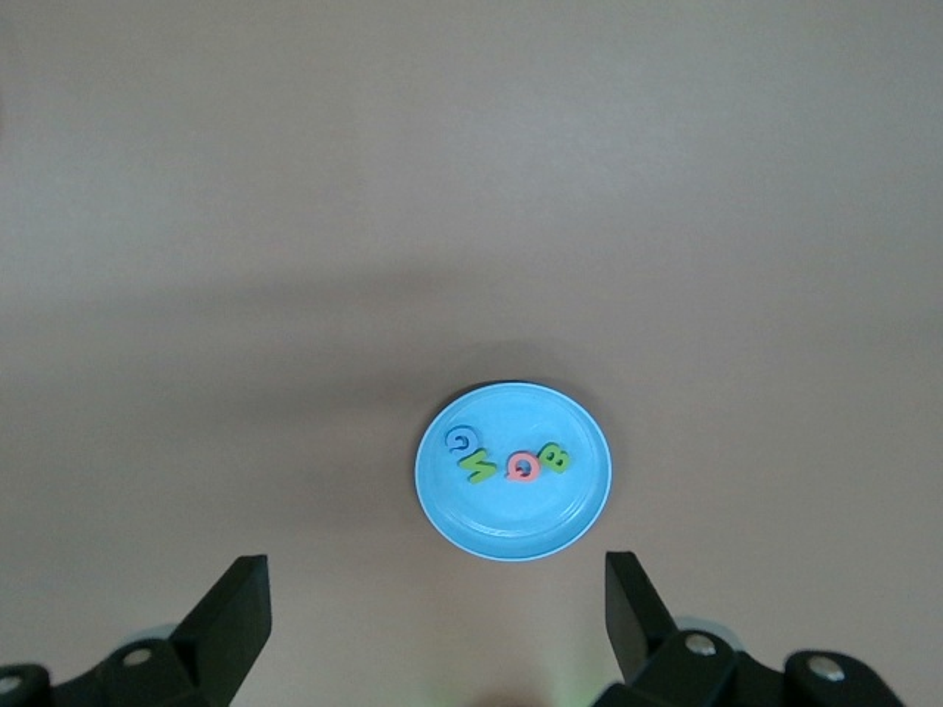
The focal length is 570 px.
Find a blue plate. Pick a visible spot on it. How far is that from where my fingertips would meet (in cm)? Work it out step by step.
Where the fingertips would meet: at (437, 563), depth: about 16.4 cm
Blue plate: at (512, 460), depth: about 59.0 cm
Forward = object depth - fingertip depth = 59.0 - 16.4 = 42.6 cm
Right of the fingertips: about 4.9 cm
Down from the fingertips: about 4.8 cm
Distance = sqrt(forward^2 + right^2 + down^2) = sqrt(42.6^2 + 4.9^2 + 4.8^2) = 43.1 cm
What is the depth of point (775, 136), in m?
0.512
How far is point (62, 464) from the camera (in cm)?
60.5
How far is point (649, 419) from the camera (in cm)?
58.6
